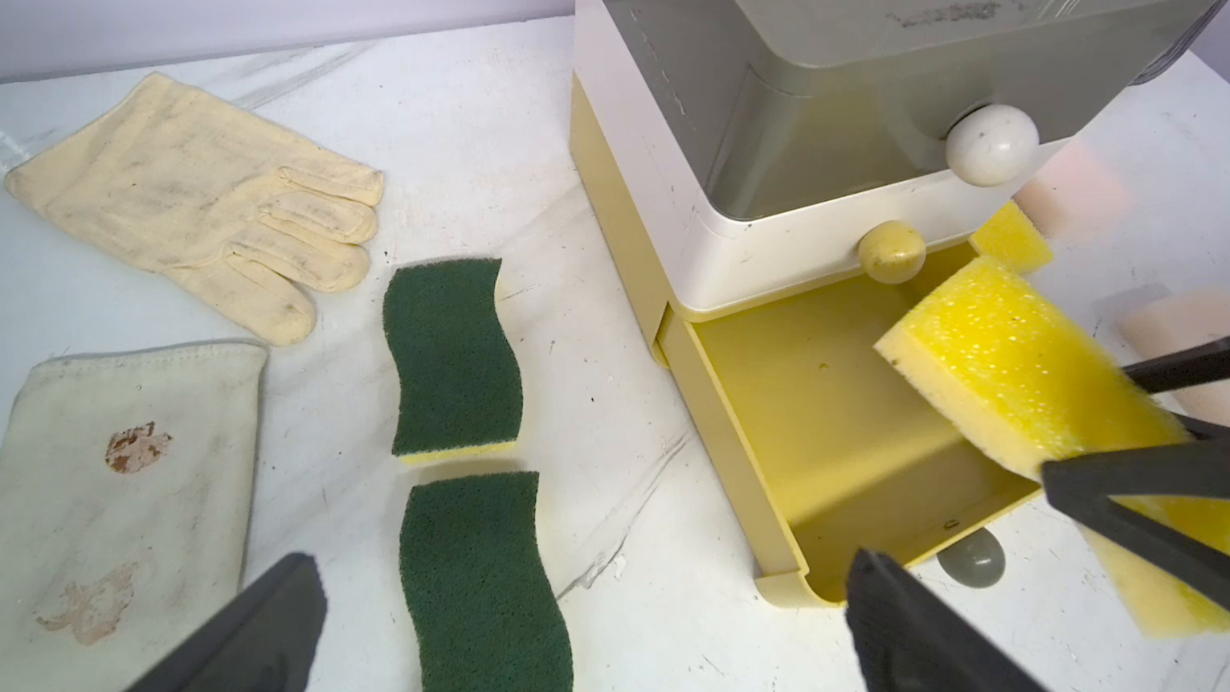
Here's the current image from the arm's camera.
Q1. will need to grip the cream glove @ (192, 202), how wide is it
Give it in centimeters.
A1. 14 cm

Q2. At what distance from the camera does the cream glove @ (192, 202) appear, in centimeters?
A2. 38 cm

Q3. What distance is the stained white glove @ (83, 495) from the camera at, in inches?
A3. 11 in

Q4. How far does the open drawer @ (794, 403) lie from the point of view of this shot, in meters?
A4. 0.33 m

